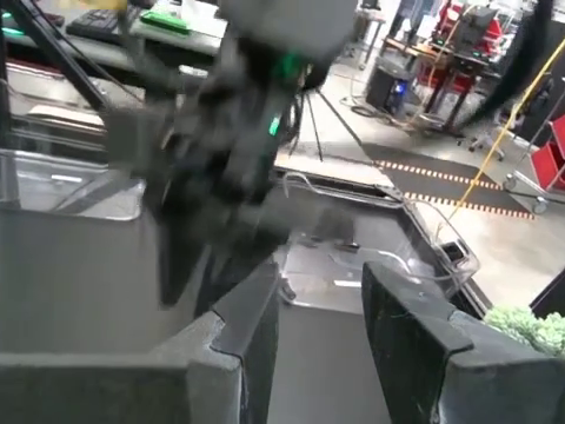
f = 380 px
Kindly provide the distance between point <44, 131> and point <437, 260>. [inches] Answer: 26.9
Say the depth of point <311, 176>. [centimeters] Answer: 78.3
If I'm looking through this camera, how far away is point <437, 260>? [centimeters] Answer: 64.1
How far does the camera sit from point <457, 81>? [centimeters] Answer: 493.0
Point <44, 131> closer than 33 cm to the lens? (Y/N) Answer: N
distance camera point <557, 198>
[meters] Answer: 4.148
